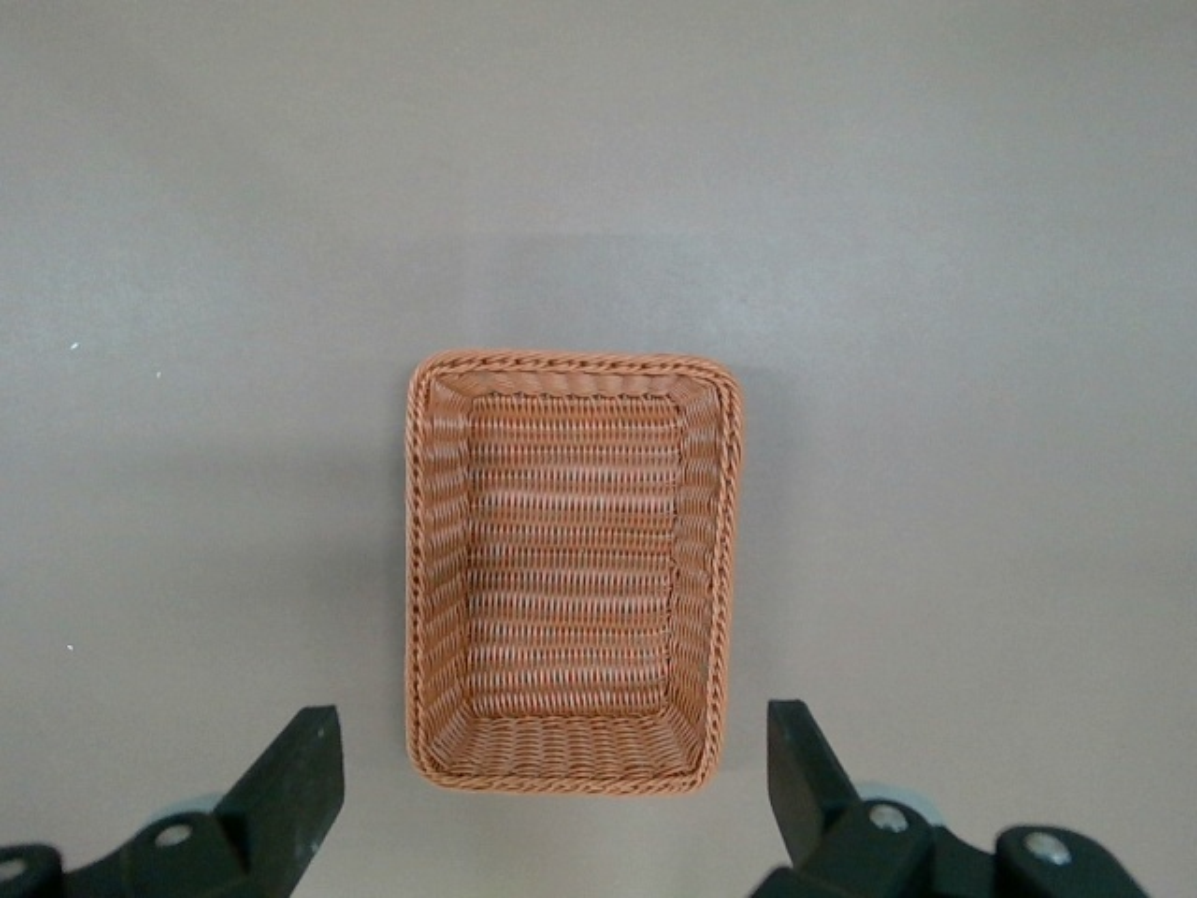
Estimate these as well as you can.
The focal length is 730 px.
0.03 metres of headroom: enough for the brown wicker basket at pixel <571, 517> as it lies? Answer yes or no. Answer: no
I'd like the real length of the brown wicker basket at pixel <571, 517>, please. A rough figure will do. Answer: 0.34 metres
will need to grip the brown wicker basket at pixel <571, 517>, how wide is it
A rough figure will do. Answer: 0.24 metres
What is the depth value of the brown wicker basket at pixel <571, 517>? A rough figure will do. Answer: 0.59 metres
